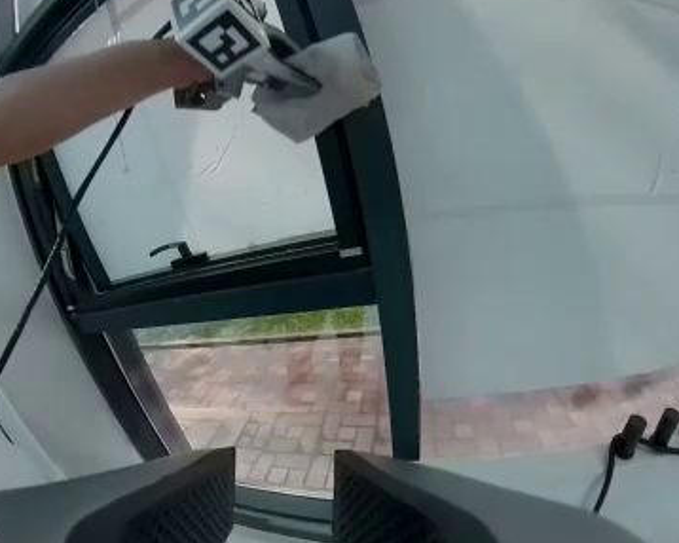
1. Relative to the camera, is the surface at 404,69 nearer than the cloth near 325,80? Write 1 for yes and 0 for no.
0
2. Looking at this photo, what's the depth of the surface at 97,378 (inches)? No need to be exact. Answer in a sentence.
The surface at 97,378 lies at roughly 24 inches from the camera.
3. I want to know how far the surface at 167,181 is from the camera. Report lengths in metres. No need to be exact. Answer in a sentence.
Relative to the camera, the surface at 167,181 sits at a depth of 0.56 metres.
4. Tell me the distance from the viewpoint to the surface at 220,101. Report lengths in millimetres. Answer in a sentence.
The camera is separated from the surface at 220,101 by 327 millimetres.
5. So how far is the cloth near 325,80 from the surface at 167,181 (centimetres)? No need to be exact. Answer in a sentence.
The vector from the cloth near 325,80 to the surface at 167,181 has a length of 42 centimetres.
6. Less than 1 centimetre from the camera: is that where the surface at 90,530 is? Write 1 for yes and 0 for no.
0
